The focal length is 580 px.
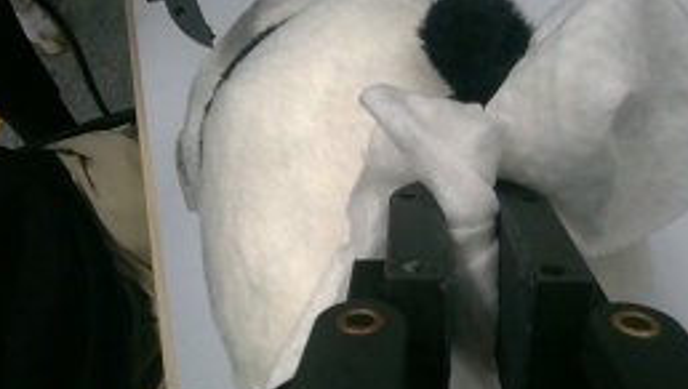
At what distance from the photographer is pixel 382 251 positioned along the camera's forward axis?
0.100m

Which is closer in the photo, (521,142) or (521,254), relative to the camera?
(521,254)

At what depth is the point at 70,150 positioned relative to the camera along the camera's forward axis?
483mm

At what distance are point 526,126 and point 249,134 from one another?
0.274 ft

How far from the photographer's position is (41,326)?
0.375 metres

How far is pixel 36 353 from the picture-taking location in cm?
36.8

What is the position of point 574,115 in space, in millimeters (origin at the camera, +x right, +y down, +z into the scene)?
(37, -13, 89)

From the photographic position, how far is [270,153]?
0.151 metres

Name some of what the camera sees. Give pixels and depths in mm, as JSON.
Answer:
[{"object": "white wipe", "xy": [585, 153], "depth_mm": 92}, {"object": "black ear", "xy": [476, 38], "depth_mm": 116}]

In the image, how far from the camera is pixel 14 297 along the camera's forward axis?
375 millimetres

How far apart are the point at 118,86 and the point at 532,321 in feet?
4.166

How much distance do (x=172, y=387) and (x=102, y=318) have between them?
13.2 centimetres

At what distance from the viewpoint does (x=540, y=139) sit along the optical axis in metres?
0.095

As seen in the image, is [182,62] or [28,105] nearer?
[182,62]

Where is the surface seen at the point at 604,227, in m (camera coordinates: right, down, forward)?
(0.057, 0.007, 0.121)

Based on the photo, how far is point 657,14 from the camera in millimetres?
86

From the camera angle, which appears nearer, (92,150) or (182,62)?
(182,62)
